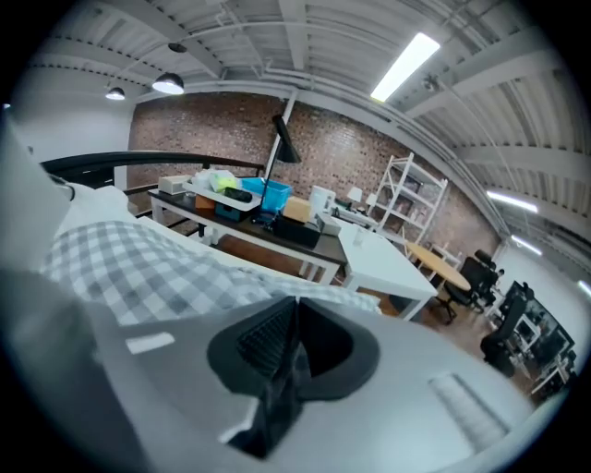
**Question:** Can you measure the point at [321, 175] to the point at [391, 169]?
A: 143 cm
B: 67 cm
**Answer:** A

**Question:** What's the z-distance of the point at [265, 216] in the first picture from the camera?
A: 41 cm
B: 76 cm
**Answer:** B

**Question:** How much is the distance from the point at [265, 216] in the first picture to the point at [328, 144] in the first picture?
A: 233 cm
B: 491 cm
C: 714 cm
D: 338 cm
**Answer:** A

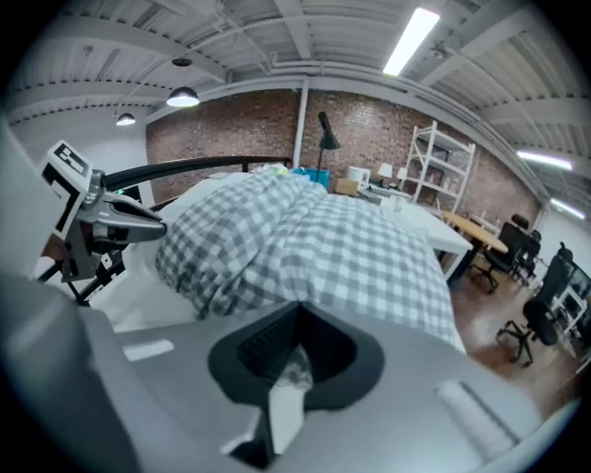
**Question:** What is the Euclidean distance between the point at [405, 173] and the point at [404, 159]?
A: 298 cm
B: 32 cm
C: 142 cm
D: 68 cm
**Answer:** D

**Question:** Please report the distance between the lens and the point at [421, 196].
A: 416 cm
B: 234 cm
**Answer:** B

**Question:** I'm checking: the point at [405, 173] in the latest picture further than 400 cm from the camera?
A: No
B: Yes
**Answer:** A

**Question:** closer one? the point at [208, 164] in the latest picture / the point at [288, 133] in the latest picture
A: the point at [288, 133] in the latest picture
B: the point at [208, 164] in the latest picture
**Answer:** B

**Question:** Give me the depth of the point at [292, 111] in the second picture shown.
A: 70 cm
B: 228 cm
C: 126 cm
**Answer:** B

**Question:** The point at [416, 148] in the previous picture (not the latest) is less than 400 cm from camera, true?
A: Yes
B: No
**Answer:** A

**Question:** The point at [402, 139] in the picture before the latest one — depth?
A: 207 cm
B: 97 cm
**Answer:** A

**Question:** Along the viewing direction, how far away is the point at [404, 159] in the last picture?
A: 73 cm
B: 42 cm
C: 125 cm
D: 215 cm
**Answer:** D

